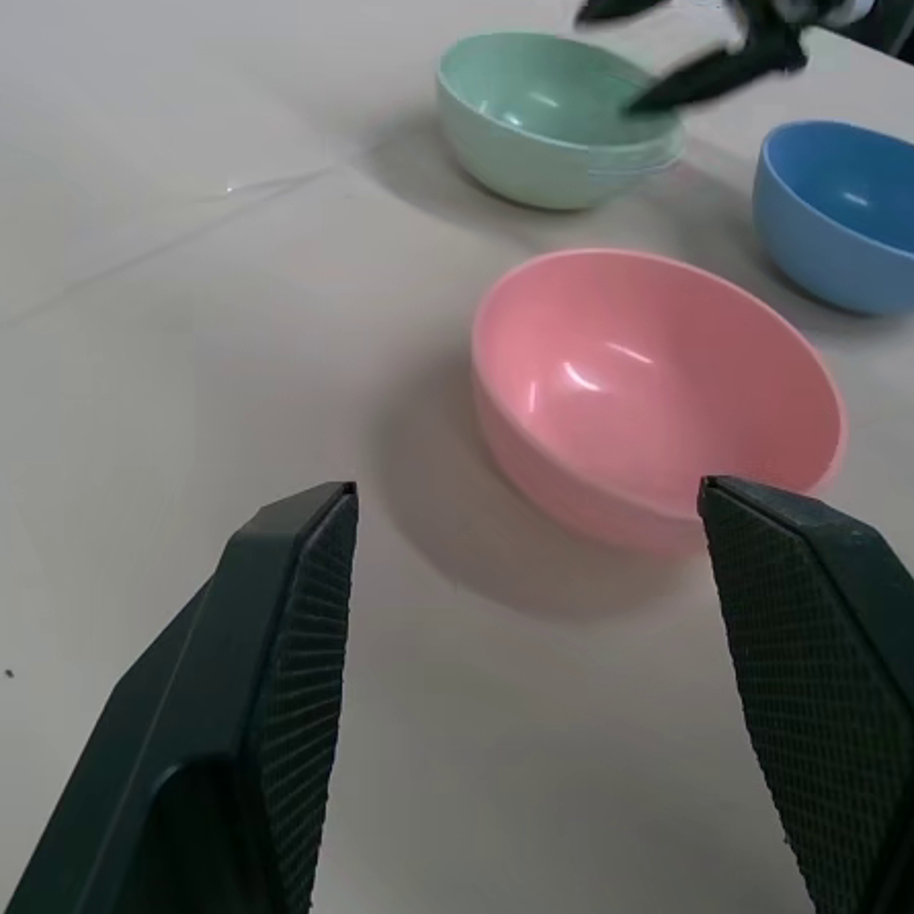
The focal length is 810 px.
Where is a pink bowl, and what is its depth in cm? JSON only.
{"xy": [636, 376], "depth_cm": 33.8}
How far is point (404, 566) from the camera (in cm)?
26.7
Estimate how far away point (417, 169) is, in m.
0.433
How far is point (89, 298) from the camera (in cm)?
32.9
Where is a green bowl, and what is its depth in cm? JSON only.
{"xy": [531, 103], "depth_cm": 46.1}
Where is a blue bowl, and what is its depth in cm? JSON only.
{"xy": [869, 248], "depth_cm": 35.9}
